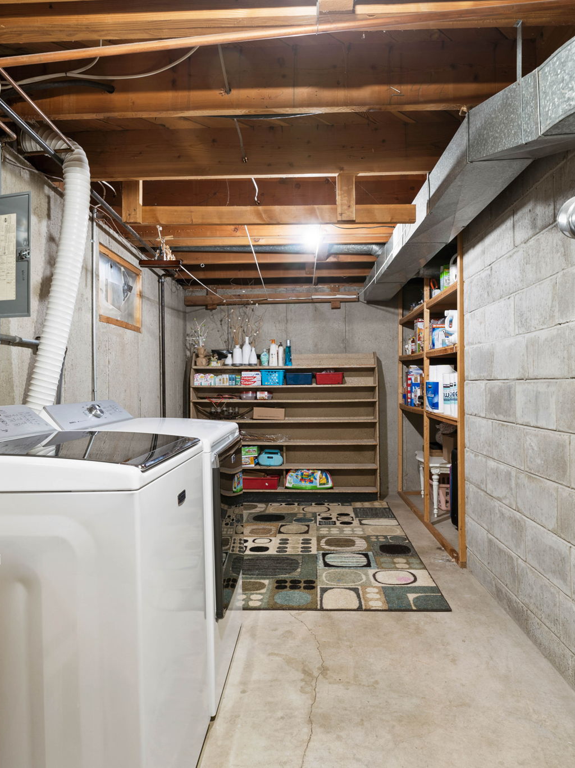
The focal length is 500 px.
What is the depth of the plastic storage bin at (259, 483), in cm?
490.2
